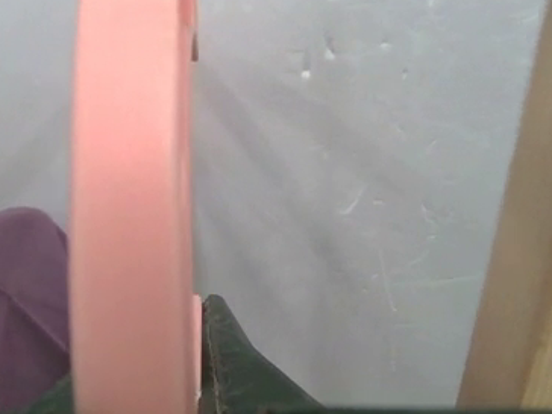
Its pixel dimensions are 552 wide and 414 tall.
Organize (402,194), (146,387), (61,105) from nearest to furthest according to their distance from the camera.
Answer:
1. (146,387)
2. (61,105)
3. (402,194)

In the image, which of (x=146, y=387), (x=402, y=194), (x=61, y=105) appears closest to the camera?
(x=146, y=387)

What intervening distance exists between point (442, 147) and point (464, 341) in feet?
0.447

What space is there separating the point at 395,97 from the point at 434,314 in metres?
0.142

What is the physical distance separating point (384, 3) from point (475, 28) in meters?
0.045

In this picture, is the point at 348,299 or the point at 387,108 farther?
the point at 348,299

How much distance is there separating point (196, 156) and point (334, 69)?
0.079 m

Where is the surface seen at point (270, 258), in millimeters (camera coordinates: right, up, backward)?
(-4, -29, -366)

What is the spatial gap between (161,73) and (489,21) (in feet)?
0.936

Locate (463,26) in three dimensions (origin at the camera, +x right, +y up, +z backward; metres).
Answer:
(0.084, 0.082, -0.316)

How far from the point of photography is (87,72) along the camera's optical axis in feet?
0.202

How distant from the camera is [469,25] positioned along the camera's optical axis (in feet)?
1.037

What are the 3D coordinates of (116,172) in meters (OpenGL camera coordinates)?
(-0.015, 0.003, -0.060)

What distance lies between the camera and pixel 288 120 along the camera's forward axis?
0.328 metres

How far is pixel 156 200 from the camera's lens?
6.0 centimetres

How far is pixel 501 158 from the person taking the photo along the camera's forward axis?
0.354m

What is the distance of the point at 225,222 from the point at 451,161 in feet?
0.394

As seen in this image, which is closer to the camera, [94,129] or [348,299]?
[94,129]

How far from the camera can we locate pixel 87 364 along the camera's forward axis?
0.059 m

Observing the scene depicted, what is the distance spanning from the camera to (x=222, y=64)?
309 millimetres

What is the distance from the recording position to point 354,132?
1.101 ft

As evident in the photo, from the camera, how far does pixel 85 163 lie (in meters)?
0.060

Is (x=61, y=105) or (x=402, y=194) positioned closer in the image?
(x=61, y=105)
